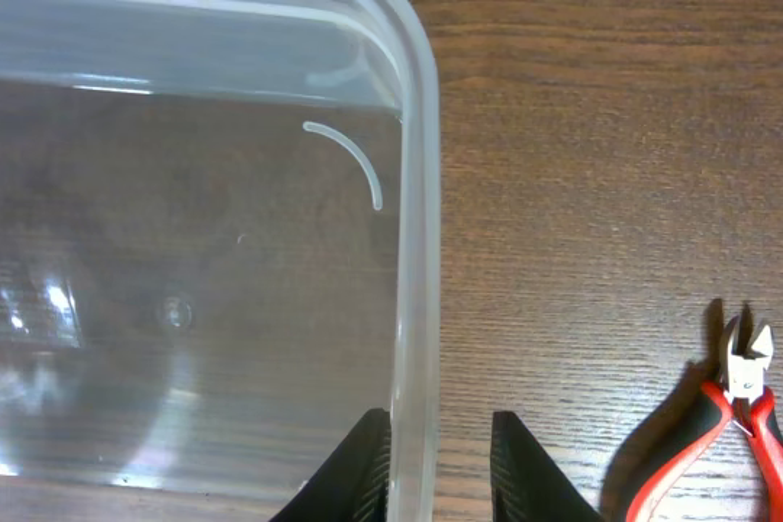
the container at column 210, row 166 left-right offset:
82 millimeters to the left
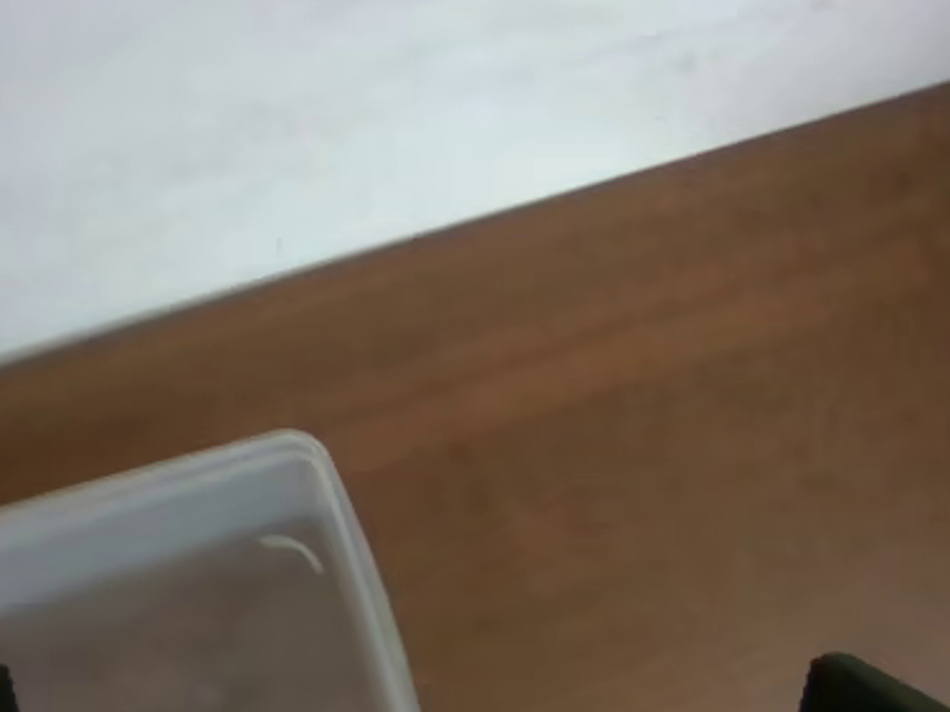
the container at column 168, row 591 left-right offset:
140 millimeters to the left
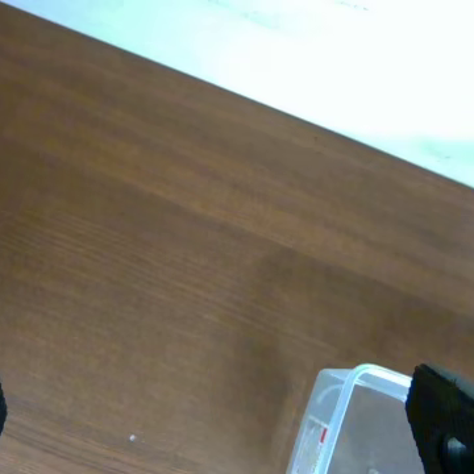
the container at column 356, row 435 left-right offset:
149 millimeters to the right
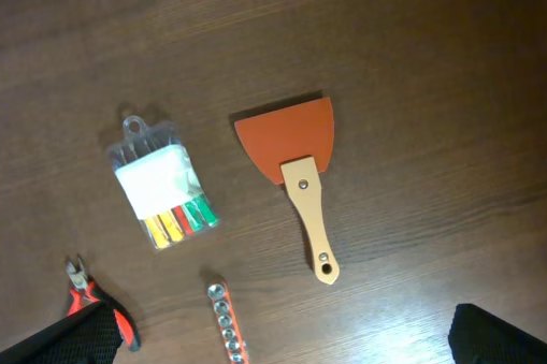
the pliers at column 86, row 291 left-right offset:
193 millimeters to the left
